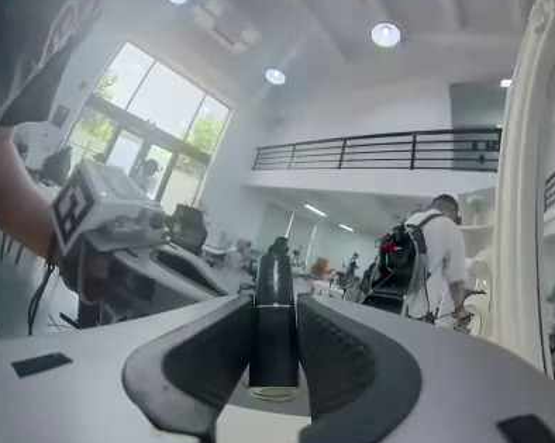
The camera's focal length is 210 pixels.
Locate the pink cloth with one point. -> Not found.
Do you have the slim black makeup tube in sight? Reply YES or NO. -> YES.
